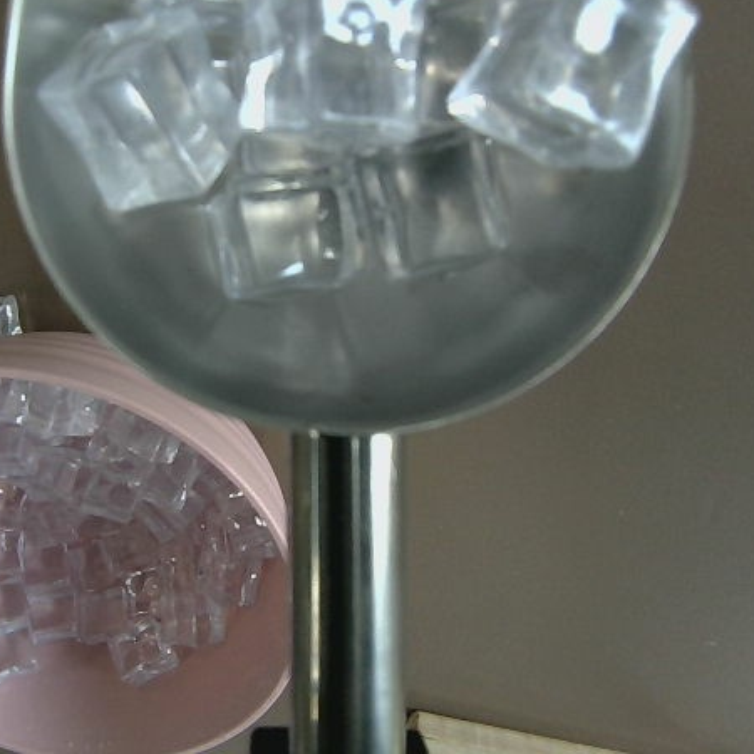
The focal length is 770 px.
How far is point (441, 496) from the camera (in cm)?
36.8
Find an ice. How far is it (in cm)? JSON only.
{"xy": [563, 91], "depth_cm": 11.2}
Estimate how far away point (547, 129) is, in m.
0.114
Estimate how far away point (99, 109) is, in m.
0.118
